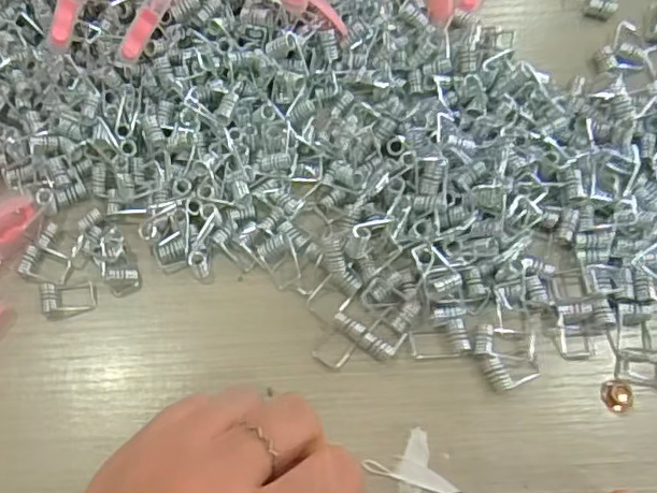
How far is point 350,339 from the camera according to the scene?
0.257 m

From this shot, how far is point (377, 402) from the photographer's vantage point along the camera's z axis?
24.7cm

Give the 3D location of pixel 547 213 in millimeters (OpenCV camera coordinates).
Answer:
(91, -12, 283)

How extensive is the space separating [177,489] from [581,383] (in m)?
0.169

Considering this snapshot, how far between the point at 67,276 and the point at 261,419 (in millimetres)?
123

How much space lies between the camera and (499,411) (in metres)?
0.252

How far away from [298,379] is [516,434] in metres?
0.088

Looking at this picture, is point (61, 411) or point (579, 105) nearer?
point (61, 411)

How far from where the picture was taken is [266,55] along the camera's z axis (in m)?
0.298

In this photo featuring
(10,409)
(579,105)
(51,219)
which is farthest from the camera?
(579,105)

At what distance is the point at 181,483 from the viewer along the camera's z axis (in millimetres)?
174

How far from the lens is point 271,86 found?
0.980ft

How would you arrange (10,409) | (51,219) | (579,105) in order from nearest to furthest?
(10,409) < (51,219) < (579,105)

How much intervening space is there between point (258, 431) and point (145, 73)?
184 millimetres

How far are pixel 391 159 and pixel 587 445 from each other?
141 millimetres

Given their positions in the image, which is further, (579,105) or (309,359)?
(579,105)

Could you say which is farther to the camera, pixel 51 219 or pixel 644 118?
pixel 644 118

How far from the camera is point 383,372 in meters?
0.253

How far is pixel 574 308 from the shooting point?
0.266 metres

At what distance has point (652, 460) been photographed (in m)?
0.250

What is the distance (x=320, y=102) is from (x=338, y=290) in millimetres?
97

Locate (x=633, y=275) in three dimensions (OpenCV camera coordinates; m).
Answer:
(0.122, 0.014, 0.273)

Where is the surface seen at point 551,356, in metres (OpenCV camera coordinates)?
(0.087, 0.046, 0.261)
